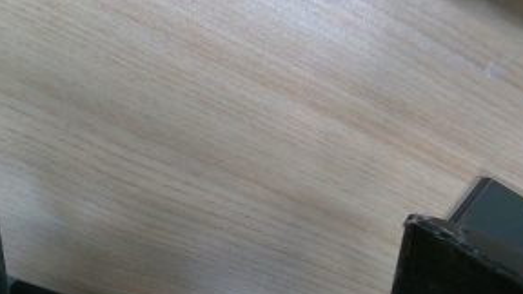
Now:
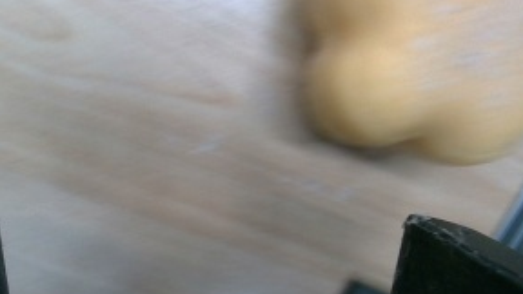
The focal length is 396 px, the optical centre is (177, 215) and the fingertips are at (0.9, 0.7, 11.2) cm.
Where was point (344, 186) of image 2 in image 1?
[491, 60]
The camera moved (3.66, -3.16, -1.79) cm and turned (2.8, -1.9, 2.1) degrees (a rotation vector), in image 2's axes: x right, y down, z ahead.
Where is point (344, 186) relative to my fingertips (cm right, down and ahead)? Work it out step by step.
Same point in image 1: (491, 60)
Lens distortion: small
Corrected for the turn = (491, 60) rotated by (-2.8, 1.9, -2.1) degrees = (501, 66)
Parallax in x = 501 - 344 = 157 px
Pixels from centre = 501 - 177 = 324 px
Depth = (focal length * move right - pixels from centre * move ahead) / parallax = (396 * 3.66 - 324 * (-1.79)) / 157 = (1449.36 - (-579.96)) / 157 = 2029.32 / 157 = 12.9 cm
Right of the camera = (x - centre x) * depth / focal length = (344 - 177) * 12.9 / 396 = 5.4 cm
Down from the camera = (y - centre y) * depth / focal length = (186 - 215) * 12.9 / 396 = -0.9 cm
From the fingertips = (right, down, depth) - fingertips = (5.4, -0.9, 12.9) - (0.9, 0.7, 11.2) = (4.5, -1.6, 1.7) cm
If I closed now, would that point be between the fingertips? no
